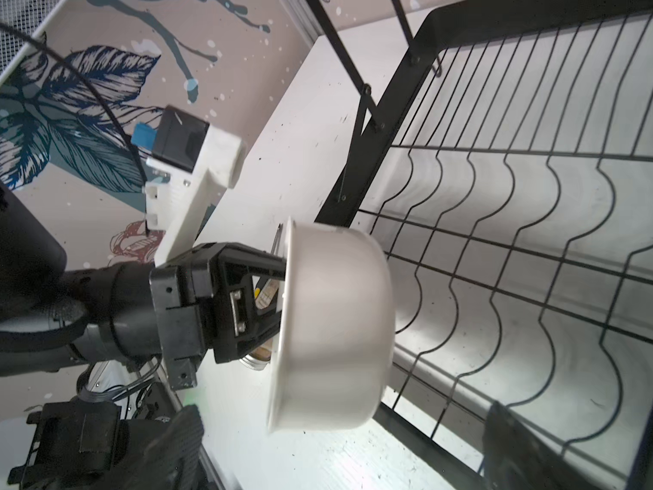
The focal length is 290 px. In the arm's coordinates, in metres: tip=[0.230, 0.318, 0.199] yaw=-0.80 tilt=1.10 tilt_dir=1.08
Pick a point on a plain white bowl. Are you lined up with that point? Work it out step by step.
Plain white bowl: at (334, 350)
Going straight down, the gripper lands at: (459, 431)
Offset right in the picture ≈ -0.010 m
Offset up in the picture ≈ 0.025 m
Picture right, in the arm's axes = (cos(yaw), sin(yaw)) = (cos(-0.80), sin(-0.80)) = (0.697, -0.717)
Picture up, in the arm's axes = (-sin(yaw), cos(yaw)) = (0.717, 0.697)
Move = offset right · picture right + offset up · picture up = -0.010 · (0.697, -0.717) + 0.025 · (0.717, 0.697) = (0.011, 0.025) m
Goal = tip + move = (0.230, 0.318) + (0.011, 0.025) = (0.241, 0.343) m
Distance to move = √(0.011² + 0.025²) = 0.027 m
Lined up (within 0.02 m)? 0.027 ≥ 0.02, so no
